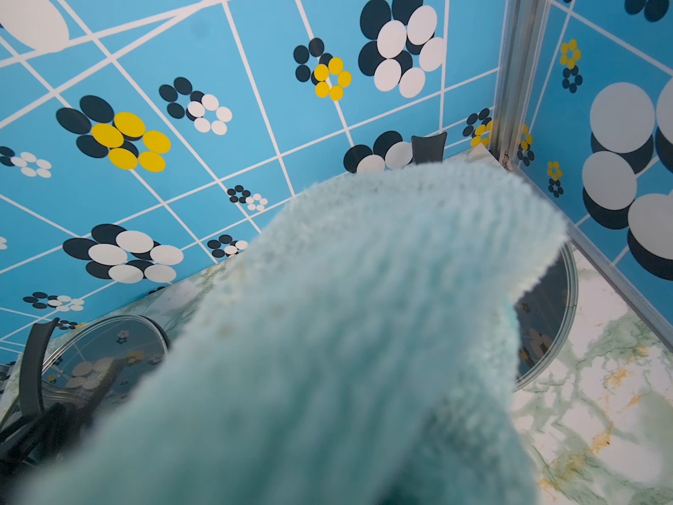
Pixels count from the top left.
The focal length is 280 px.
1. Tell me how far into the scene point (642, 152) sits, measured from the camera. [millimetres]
317 millimetres
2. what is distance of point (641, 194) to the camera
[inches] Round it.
13 inches
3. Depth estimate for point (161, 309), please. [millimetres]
591 millimetres
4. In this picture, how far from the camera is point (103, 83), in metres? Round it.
0.34 metres
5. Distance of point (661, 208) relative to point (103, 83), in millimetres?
673 millimetres
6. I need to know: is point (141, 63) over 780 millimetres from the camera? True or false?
false
